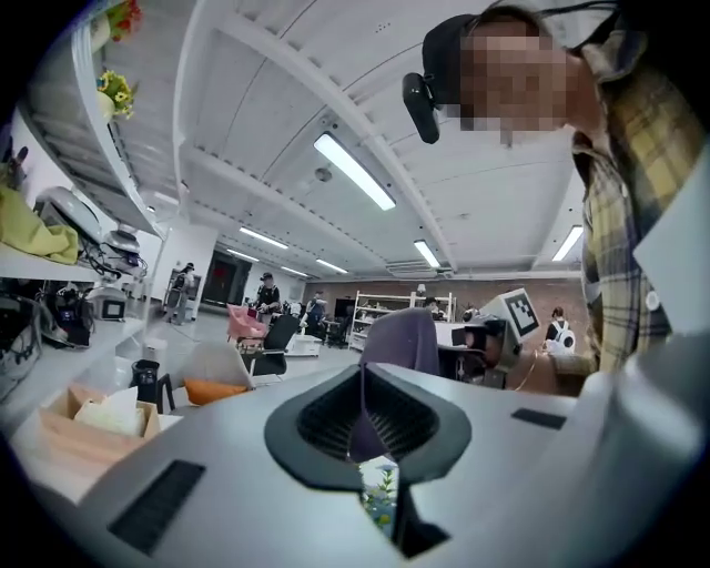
How much farther into the scene does pixel (499, 291) lie than pixel (457, 206)?
1: 7.13 m 2: 2.21 m 3: 3.97 m 4: 1.23 m
-> 4
Where along the depth axis is pixel (478, 382), counting from the camera?
1: 0.31 m 2: 1.12 m 3: 0.59 m 4: 0.16 m
-> 4
I'm trying to figure out if pixel (242, 182) or pixel (355, 164) is closer to the camera. Which?
1: pixel (242, 182) 2: pixel (355, 164)
-> 2
